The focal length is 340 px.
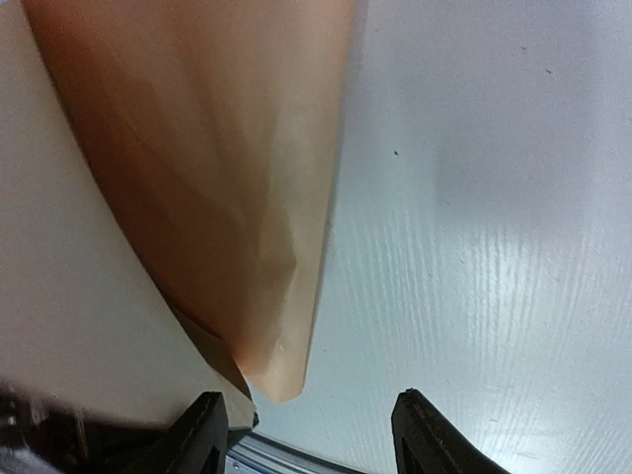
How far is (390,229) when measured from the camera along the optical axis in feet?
0.543

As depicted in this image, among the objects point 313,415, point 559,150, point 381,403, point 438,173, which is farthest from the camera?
point 313,415

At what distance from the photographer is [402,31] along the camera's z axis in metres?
0.125

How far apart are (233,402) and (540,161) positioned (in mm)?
181

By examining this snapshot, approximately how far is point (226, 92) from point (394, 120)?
91mm

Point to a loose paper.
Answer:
(208,178)

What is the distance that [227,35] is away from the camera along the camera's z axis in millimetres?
156

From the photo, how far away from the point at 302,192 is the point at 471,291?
0.335 feet

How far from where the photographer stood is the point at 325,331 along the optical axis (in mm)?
216

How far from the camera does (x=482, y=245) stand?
0.143 meters

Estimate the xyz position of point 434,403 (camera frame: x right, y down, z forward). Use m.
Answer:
(0.081, 0.107, 0.192)

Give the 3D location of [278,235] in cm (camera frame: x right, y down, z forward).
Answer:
(-1.7, -0.1, 19.8)

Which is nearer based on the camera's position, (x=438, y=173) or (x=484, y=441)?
(x=438, y=173)

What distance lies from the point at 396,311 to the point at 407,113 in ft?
0.344

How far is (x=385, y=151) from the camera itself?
152 mm

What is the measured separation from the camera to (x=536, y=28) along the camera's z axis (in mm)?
96

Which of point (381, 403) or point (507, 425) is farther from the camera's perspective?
point (381, 403)

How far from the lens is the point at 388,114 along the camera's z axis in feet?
0.473
